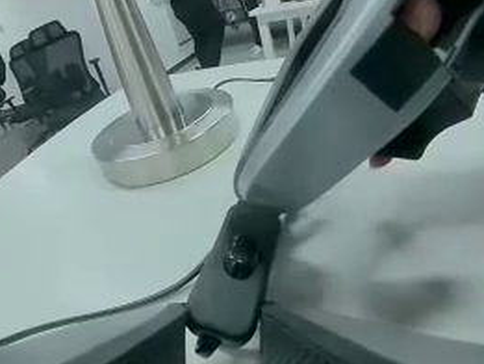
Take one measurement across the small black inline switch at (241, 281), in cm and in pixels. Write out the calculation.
Physical size ≈ 2.5 cm
Edges: (202, 269), (265, 289)
Apparent size = √((265 - 202)² + (289 - 269)²) = 66 px
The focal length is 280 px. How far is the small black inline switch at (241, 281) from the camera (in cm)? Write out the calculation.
Depth = focal length · physical size / apparent size = 280 · 2.5 / 66 = 10.6 cm
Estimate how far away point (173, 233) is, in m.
0.177
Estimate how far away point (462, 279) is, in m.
0.100
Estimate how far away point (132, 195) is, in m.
0.223
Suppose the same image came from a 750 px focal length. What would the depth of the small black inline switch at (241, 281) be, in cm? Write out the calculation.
Depth = focal length · physical size / apparent size = 750 · 2.5 / 66 = 28.4 cm
